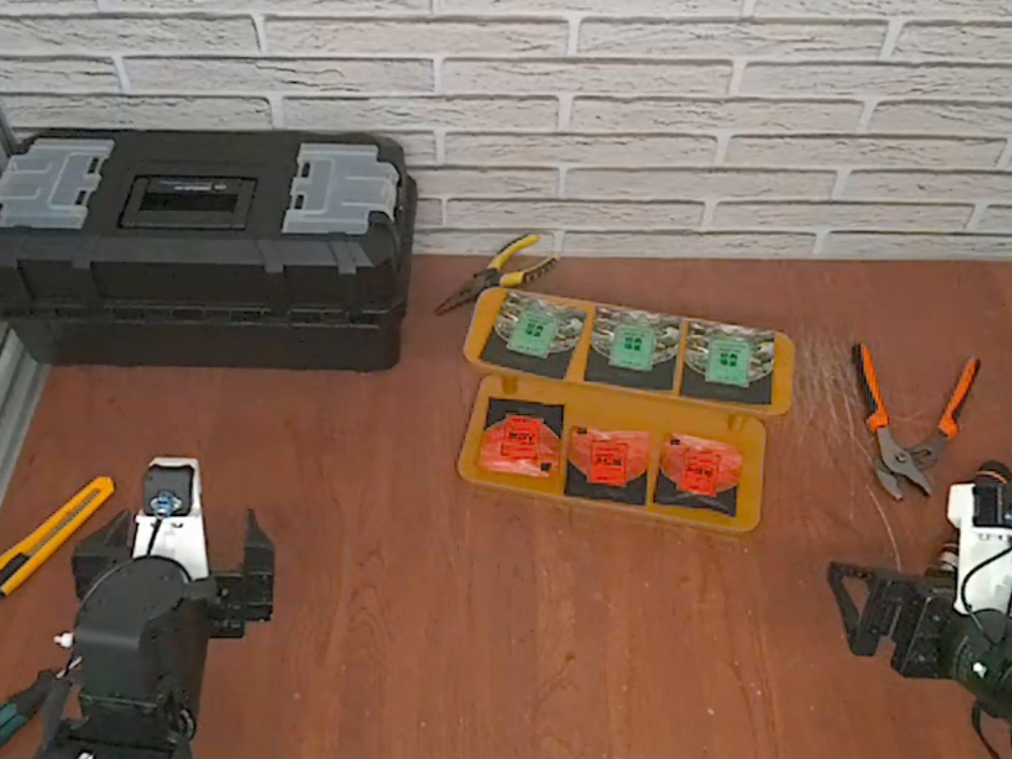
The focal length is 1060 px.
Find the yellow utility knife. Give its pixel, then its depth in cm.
(53, 533), 98.8 cm
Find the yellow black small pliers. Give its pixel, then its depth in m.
(506, 268), 1.223 m
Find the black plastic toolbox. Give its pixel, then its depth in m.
(155, 249), 1.007 m
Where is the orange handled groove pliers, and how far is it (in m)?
(898, 467), 1.044 m
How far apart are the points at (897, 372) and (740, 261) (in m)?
0.229
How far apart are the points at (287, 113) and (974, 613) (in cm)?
80.7
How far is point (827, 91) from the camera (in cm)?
109.8
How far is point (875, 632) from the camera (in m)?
0.747
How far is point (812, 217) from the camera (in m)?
1.225
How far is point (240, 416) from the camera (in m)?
1.089
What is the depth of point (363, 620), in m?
0.955
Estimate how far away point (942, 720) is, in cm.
89.7
